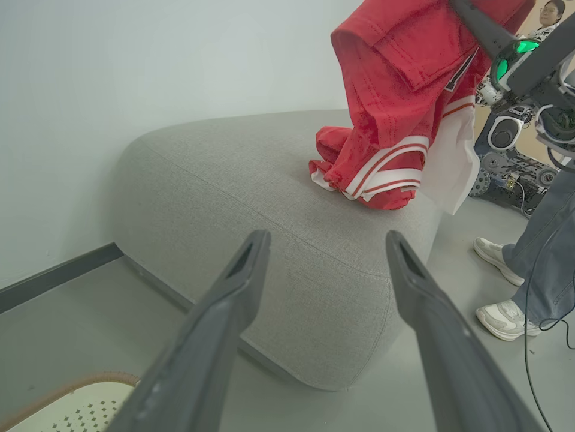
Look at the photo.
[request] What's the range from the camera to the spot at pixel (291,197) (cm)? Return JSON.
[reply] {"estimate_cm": 44.4}
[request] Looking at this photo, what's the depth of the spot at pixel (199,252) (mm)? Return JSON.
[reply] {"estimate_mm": 468}
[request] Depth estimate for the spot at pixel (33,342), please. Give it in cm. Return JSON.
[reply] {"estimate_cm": 50.8}
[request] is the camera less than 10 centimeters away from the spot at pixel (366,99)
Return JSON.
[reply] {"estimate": false}
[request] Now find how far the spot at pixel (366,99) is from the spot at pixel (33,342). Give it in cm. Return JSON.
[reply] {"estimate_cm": 64.6}
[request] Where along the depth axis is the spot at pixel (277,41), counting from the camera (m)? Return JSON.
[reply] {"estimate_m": 0.741}
